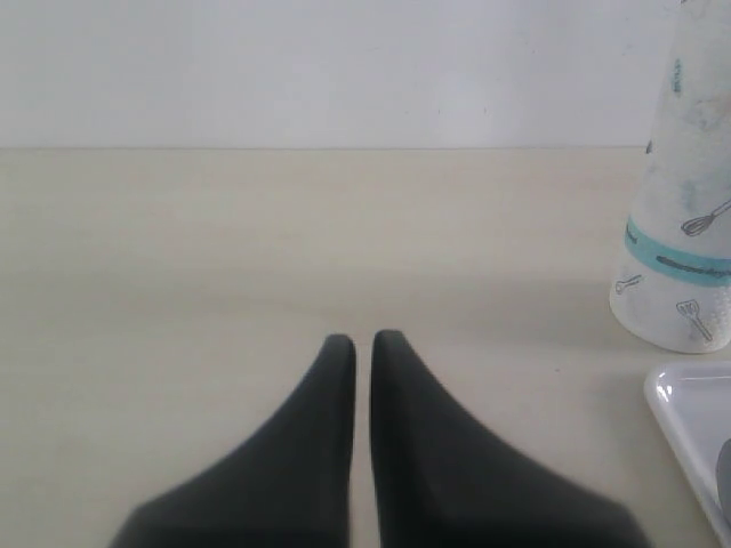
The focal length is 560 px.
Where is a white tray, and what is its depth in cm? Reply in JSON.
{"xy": [689, 394], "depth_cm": 34.5}
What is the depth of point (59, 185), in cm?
60.9
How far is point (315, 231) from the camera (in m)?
0.52
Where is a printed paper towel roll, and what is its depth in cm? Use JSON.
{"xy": [671, 290], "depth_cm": 36.1}
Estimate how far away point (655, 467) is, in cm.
30.8
